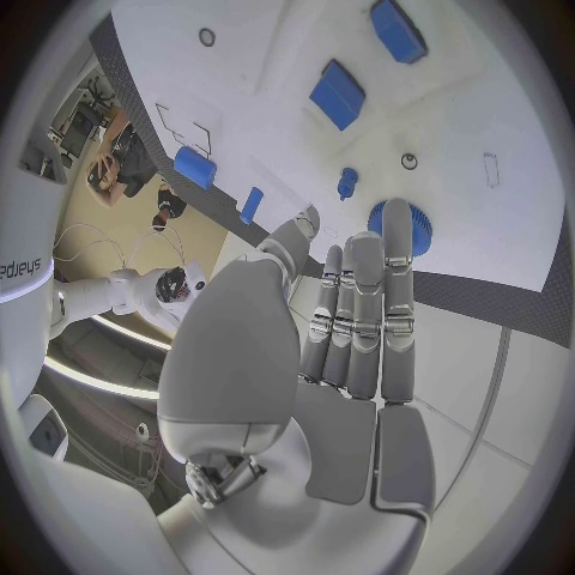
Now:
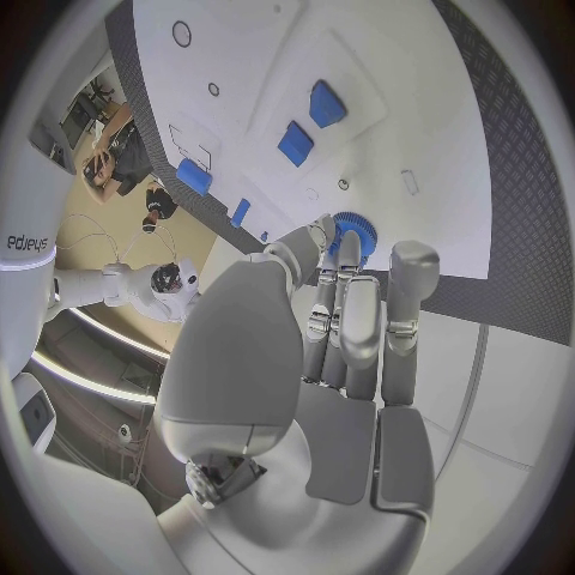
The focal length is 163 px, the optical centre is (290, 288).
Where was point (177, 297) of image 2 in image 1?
[185, 305]
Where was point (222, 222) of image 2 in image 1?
[231, 217]
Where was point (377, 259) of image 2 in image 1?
[427, 260]
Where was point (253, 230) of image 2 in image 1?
[267, 225]
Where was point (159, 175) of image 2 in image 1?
[162, 172]
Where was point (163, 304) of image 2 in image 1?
[170, 314]
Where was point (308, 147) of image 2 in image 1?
[358, 100]
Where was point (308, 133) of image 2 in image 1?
[358, 79]
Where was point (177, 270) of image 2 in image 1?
[183, 275]
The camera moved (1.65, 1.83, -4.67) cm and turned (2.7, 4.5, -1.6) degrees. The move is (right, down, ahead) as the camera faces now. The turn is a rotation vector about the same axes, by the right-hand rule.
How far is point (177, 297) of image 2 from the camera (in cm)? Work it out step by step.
Match in image 1: (185, 305)
Lens distortion: too large to triangulate
Depth by eye ≈ 29.9 cm
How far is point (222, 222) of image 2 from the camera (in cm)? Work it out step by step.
Match in image 1: (231, 217)
Lens distortion: too large to triangulate
Depth by eye ≈ 48.3 cm
